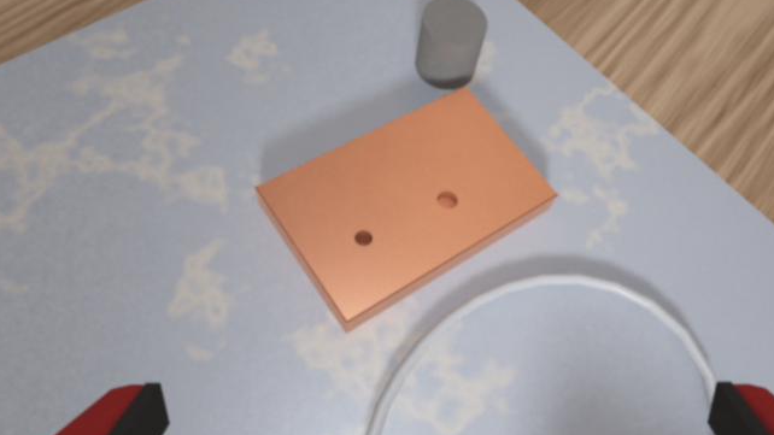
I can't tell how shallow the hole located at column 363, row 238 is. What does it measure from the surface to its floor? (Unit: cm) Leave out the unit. 0.9
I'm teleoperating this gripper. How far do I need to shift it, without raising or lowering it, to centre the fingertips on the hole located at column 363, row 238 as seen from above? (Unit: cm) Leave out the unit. 7.0
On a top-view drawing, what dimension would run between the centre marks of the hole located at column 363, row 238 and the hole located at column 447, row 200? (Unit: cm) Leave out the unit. 3.1
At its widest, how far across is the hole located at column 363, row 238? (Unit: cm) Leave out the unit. 0.6
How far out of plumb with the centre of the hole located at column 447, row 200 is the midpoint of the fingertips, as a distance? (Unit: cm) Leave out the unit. 8.7
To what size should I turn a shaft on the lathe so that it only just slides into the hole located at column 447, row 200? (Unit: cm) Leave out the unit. 0.7
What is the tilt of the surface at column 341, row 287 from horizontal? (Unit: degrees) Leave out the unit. 0
